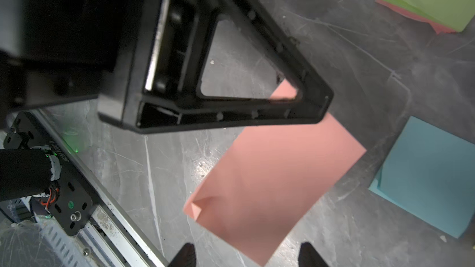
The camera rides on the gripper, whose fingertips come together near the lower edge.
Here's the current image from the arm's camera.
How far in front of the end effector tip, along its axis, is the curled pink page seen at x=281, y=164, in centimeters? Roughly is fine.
~2 centimeters.
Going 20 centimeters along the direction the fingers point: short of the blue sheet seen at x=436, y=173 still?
No.
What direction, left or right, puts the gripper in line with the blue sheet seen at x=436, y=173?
Right.
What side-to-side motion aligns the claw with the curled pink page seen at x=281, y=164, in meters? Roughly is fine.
Right: 0.02 meters.
